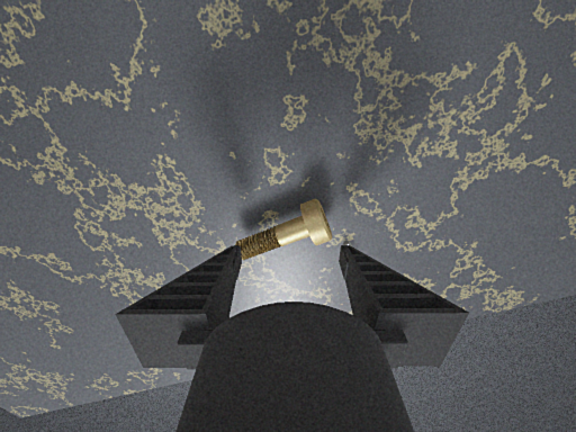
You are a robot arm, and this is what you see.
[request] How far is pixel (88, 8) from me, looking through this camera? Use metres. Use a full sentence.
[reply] From where the picture was taken, pixel (88, 8) is about 0.124 metres away.
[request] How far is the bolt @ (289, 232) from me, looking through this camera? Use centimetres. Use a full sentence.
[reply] The distance between the lens and the bolt @ (289, 232) is 15.7 centimetres.
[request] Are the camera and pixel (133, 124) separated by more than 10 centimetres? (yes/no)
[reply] yes
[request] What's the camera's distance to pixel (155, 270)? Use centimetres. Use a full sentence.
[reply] The z-distance from the camera to pixel (155, 270) is 20.6 centimetres.
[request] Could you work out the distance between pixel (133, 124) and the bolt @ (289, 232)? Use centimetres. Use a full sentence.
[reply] Pixel (133, 124) and the bolt @ (289, 232) are 12.2 centimetres apart.
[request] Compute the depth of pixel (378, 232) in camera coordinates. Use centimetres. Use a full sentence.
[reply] The distance between the lens and pixel (378, 232) is 18.1 centimetres.
